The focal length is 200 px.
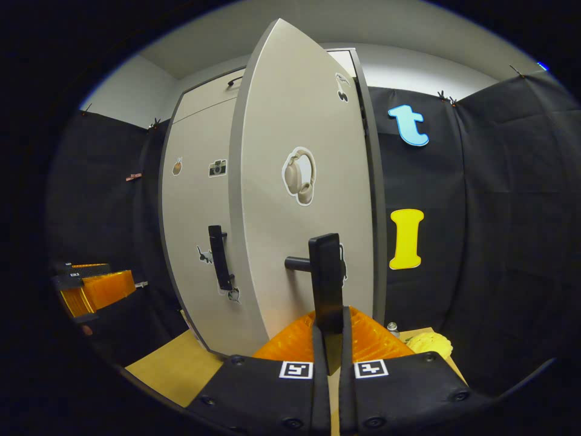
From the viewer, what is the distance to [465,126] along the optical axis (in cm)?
54.5

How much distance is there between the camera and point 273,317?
0.115m

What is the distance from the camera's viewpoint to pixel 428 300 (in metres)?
0.597

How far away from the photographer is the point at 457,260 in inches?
22.66

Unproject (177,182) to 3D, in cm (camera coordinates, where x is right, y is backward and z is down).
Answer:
(-19.8, -28.6, -6.7)

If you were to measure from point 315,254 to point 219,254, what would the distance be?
0.559 ft

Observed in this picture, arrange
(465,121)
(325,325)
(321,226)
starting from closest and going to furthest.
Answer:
(325,325)
(321,226)
(465,121)

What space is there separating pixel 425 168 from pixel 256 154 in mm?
760

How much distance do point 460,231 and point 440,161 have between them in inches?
13.95

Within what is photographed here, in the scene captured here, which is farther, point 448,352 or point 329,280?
point 448,352

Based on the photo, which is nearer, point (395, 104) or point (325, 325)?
point (325, 325)

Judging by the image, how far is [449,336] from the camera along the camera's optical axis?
51.9 centimetres

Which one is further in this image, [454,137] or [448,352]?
[454,137]

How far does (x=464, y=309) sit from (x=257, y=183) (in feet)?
3.245

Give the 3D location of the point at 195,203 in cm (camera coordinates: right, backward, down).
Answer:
(-14.5, -26.9, -2.5)

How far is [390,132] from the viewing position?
0.631m

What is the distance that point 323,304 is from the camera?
104mm

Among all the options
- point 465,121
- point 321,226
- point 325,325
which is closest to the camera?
point 325,325

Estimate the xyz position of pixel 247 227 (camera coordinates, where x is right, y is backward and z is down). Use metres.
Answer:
(-0.026, -0.114, 0.007)

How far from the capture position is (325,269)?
0.106 m

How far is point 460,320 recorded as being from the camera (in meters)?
0.498

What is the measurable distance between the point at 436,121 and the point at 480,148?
0.258 m
